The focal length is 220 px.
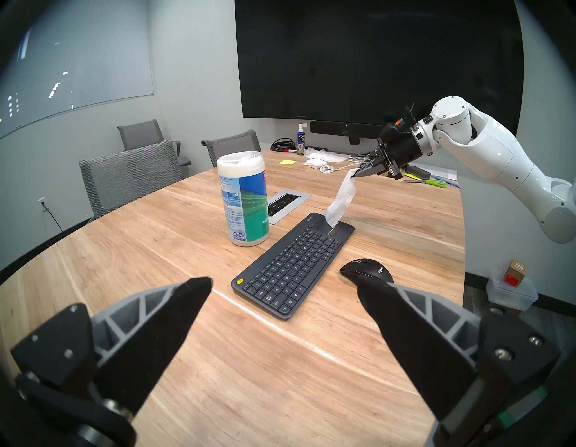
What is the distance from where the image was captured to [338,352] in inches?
12.52

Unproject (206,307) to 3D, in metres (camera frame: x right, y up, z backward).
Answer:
(-0.148, -0.158, -0.392)

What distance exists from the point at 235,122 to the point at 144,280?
5.480 feet

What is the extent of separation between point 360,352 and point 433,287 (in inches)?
8.87

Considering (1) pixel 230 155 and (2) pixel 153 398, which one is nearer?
(2) pixel 153 398

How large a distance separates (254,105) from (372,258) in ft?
4.59

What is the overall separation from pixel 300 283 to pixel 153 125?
265.7cm

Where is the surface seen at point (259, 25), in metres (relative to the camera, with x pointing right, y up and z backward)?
(-0.166, 1.232, -1.192)

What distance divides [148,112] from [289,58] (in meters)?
1.89

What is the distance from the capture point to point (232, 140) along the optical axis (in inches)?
51.94

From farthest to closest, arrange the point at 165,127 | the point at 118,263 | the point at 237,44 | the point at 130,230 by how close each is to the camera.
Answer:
the point at 165,127 > the point at 237,44 > the point at 130,230 > the point at 118,263

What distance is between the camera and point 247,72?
139.1 centimetres

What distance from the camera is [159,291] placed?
78mm

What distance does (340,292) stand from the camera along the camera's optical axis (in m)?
0.42

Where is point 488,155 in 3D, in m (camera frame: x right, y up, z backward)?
(0.394, 0.131, -0.361)

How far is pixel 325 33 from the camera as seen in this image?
1.06 meters

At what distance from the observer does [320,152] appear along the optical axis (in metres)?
1.38

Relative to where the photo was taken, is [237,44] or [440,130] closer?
[440,130]

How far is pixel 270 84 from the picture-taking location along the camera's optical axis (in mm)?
1357

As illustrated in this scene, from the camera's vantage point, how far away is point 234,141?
133.7 cm

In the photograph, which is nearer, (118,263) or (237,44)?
(118,263)

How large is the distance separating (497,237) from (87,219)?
343.1 centimetres

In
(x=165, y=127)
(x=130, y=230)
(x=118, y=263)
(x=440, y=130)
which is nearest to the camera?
(x=440, y=130)
